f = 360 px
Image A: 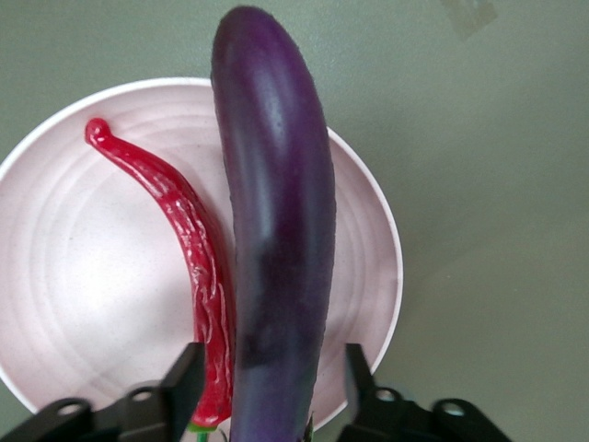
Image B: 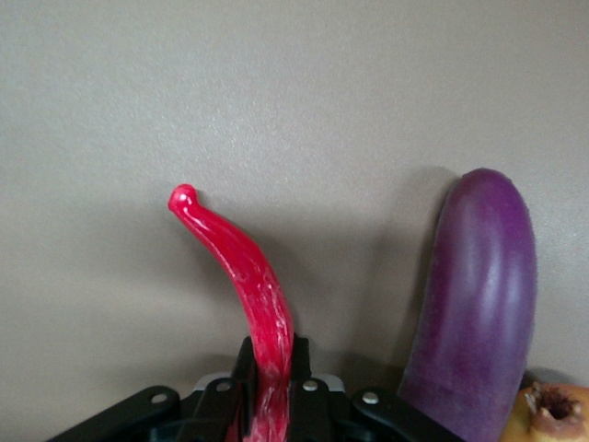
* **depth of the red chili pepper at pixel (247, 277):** 14.3 centimeters.
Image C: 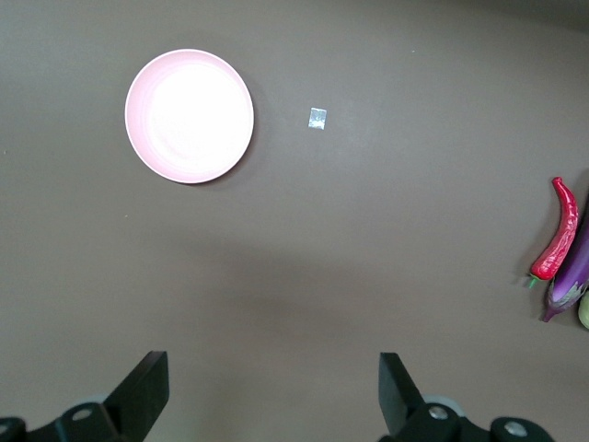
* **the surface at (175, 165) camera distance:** 56.4 centimeters.
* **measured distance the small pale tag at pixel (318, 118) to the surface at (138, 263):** 37.9 centimeters.
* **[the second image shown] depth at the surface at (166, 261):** 15.0 centimeters.
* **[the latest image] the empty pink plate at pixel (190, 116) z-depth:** 55.6 centimeters.
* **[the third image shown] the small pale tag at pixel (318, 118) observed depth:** 55.3 centimeters.
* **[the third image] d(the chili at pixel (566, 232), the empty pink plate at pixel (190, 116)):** 60.4 centimeters.
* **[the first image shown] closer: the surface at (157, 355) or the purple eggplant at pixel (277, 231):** The purple eggplant at pixel (277, 231).
